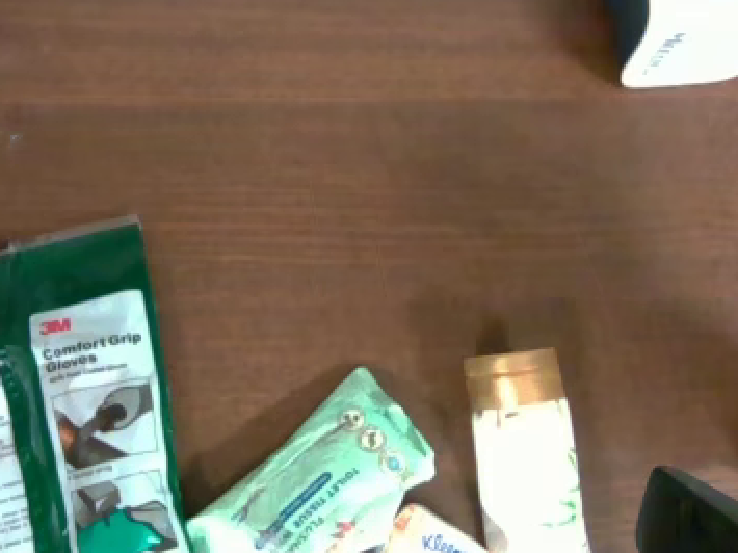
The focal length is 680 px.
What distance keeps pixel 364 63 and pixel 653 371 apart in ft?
0.83

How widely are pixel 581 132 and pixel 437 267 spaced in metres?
0.13

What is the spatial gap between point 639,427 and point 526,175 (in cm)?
15.9

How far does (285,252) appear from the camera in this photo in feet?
1.27

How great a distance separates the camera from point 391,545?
0.33 meters

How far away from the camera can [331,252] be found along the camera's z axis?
0.39m

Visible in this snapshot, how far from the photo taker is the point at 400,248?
0.40 meters

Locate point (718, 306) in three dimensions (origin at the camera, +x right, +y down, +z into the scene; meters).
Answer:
(0.206, 0.018, 0.417)

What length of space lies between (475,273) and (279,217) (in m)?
0.12

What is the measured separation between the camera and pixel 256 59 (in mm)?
416

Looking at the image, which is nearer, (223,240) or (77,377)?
(77,377)

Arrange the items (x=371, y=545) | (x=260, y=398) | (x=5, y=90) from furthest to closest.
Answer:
(x=5, y=90), (x=260, y=398), (x=371, y=545)

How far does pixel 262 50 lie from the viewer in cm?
41.9

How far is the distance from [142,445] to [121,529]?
0.04 metres

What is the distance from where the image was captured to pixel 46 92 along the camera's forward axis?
39.2 centimetres

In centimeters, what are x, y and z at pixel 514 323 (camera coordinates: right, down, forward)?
(8.3, 2.7, 39.6)

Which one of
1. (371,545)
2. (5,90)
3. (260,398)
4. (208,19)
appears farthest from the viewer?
(208,19)

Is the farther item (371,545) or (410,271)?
(410,271)

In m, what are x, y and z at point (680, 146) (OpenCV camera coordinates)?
(0.196, -0.082, 0.442)

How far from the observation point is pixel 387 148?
41.3 centimetres

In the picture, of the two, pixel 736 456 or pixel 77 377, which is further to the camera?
pixel 736 456

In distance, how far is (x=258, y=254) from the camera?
0.39 m

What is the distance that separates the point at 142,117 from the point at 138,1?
0.08 m
